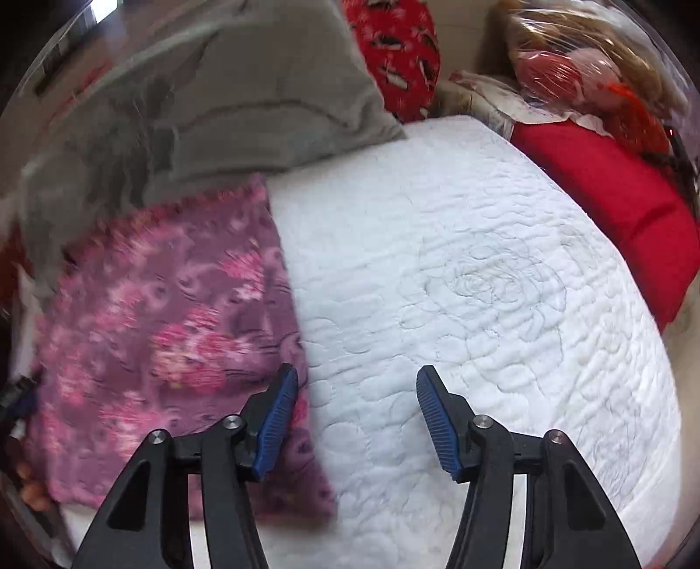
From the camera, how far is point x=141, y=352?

143 mm

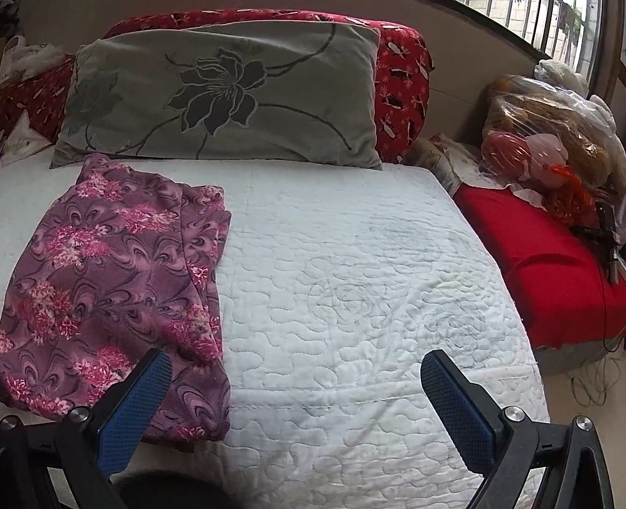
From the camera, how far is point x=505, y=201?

588 mm

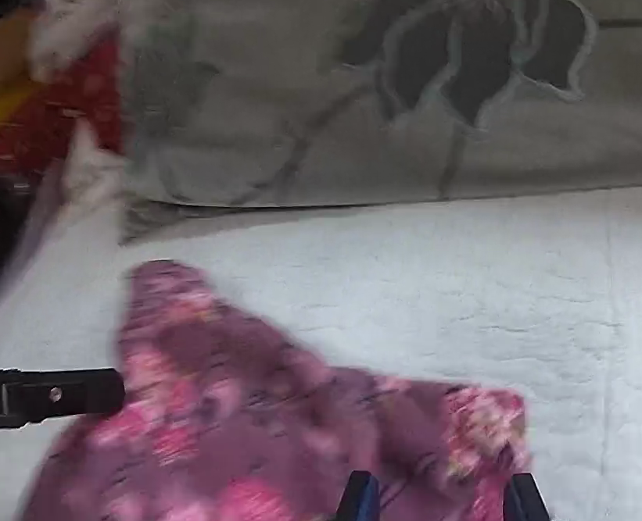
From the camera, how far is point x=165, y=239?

355 mm

